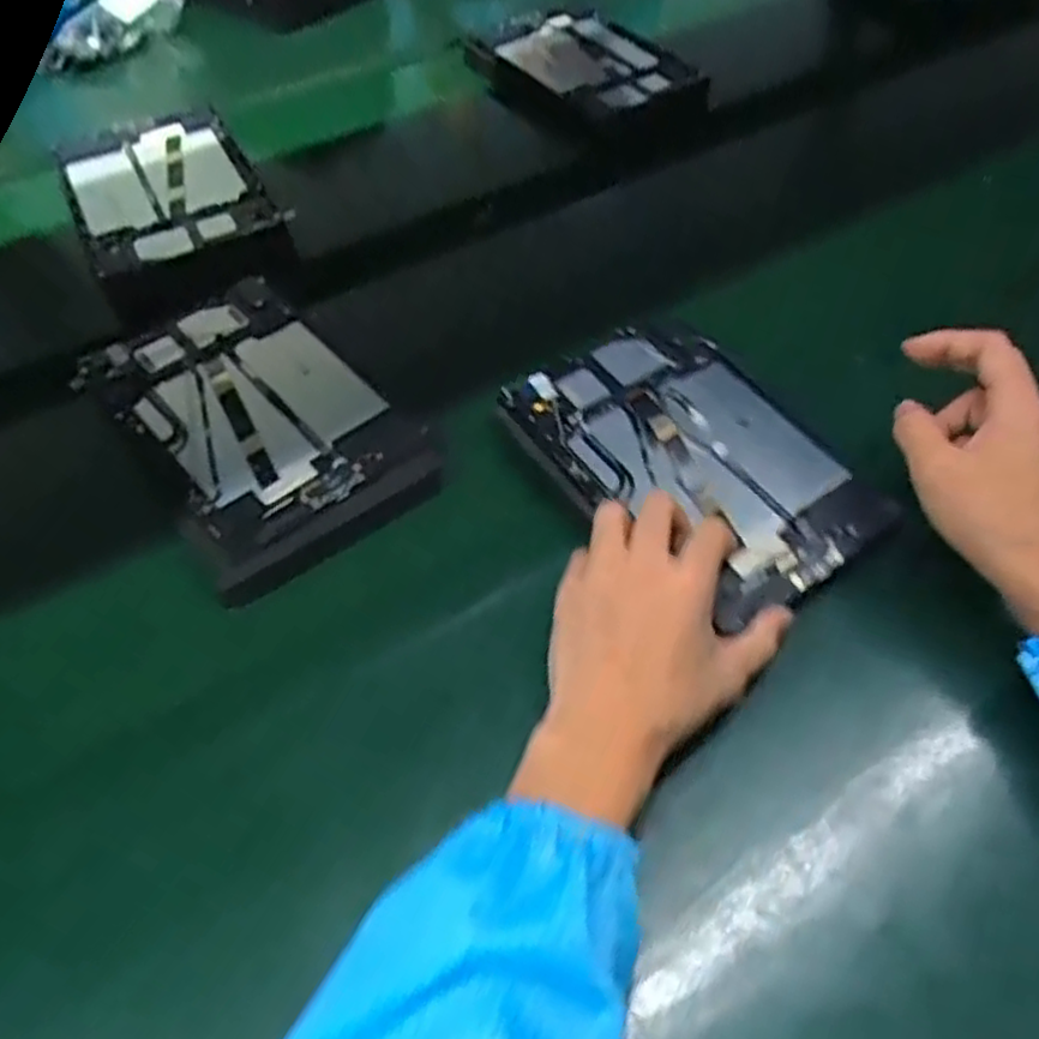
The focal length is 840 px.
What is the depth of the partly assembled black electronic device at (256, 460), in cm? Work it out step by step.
Opposite edges: (183, 312), (346, 548)
True size ~ 19.7 cm
Size in pixels = sqrt((346 - 183)**2 + (548 - 312)**2) = 287 px
Distance from the camera = focal length * true size / size in pixels = 840 * 19.7 / 287 = 57.7 cm
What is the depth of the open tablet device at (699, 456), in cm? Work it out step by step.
Opposite edges: (564, 359), (821, 586)
True size ~ 22.1 cm
Size in pixels = sqrt((821 - 564)**2 + (586 - 359)**2) = 343 px
Distance from the camera = focal length * true size / size in pixels = 840 * 22.1 / 343 = 54.1 cm
